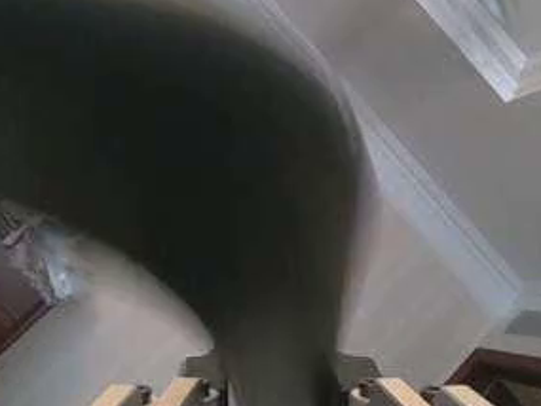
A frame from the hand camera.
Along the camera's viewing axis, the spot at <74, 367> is 10.2 feet out.
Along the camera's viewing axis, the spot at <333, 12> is 10.3 feet out.
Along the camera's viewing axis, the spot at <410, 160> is 11.6 feet out.
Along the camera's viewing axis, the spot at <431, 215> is 11.8 feet out.
